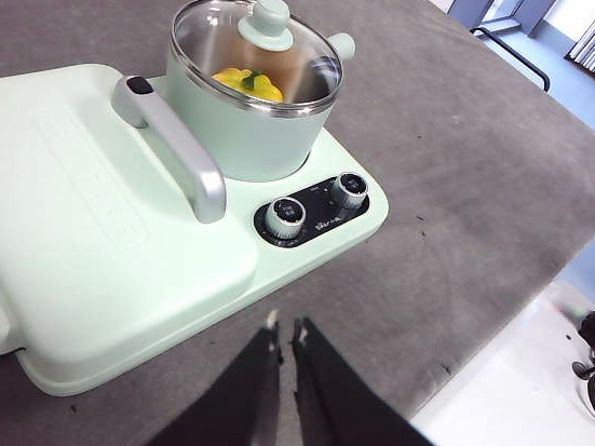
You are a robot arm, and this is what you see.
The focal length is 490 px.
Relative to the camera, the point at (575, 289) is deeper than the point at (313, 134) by 143 millimetres.
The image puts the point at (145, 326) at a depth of 309 millimetres.
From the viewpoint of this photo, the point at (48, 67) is 542 millimetres away.
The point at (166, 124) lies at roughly 367 millimetres from the camera.
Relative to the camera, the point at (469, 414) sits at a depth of 441 millimetres.
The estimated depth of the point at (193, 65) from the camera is 381 millimetres.
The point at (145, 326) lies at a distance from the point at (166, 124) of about 151 millimetres.
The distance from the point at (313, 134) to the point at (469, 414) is 286 millimetres.
